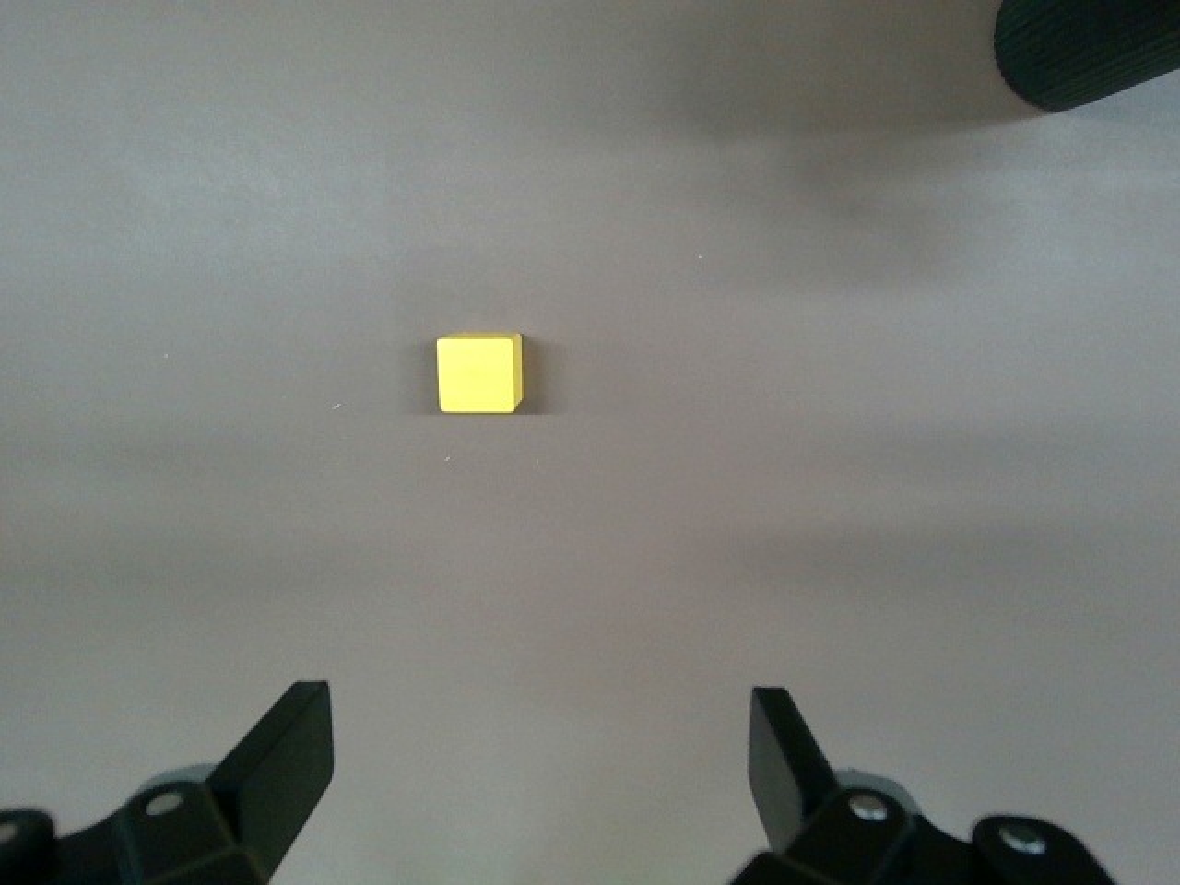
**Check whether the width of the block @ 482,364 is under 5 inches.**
Yes.

